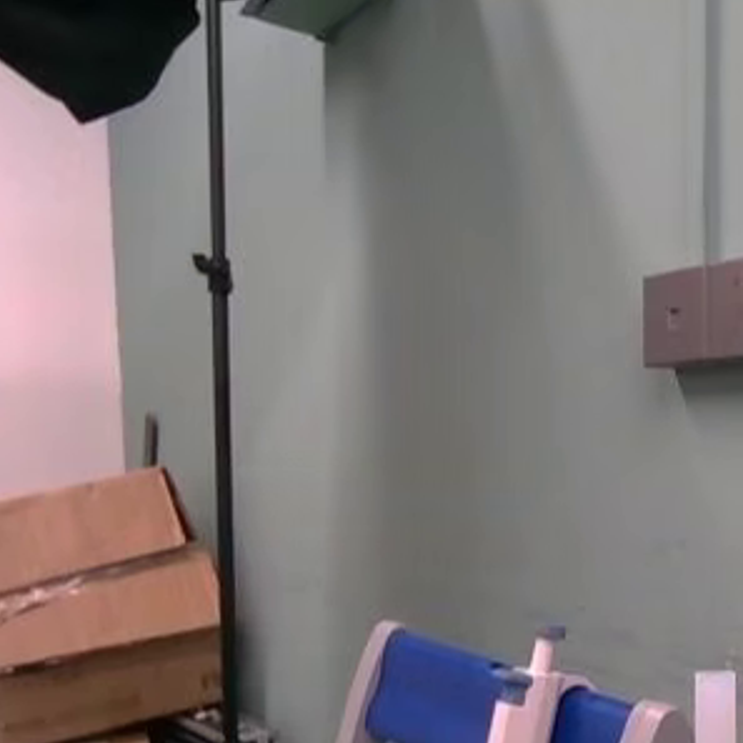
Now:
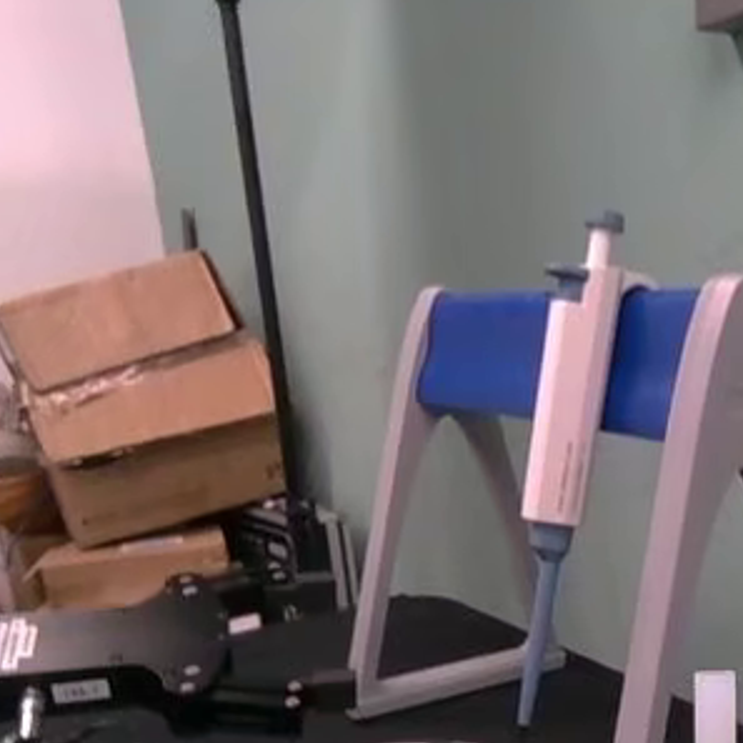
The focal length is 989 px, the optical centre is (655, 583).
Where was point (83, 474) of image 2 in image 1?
[13, 680]
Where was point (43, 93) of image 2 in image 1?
[25, 301]
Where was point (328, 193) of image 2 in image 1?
[293, 430]
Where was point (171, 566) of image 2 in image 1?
out of view
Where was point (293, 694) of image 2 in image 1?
out of view
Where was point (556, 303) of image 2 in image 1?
[501, 705]
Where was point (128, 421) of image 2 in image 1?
[67, 631]
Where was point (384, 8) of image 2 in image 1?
[362, 283]
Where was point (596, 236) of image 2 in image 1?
[540, 644]
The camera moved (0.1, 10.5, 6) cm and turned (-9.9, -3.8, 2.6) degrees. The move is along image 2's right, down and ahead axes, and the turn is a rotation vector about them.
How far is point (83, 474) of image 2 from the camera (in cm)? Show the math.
Same point in image 1: (13, 680)
Lens distortion: too large to triangulate
Depth by eye ≈ 167.1 cm
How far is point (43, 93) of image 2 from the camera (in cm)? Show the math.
Same point in image 1: (25, 301)
Lens distortion: too large to triangulate
Depth by eye ≈ 219.3 cm
